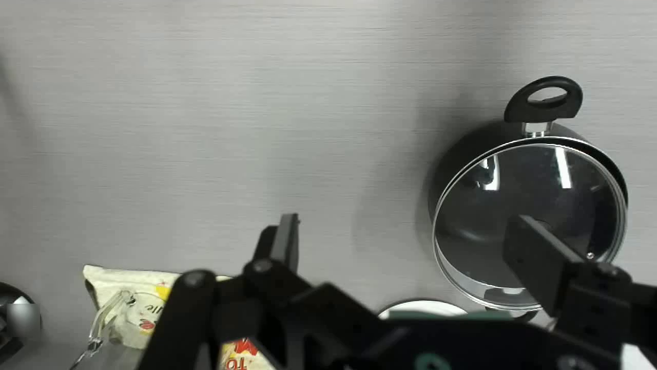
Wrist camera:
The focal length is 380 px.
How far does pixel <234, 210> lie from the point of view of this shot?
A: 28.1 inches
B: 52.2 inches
A
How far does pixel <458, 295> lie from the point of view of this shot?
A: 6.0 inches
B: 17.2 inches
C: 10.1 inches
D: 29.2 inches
D
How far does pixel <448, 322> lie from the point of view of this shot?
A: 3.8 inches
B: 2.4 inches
A
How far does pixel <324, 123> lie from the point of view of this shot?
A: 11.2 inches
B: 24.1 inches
B
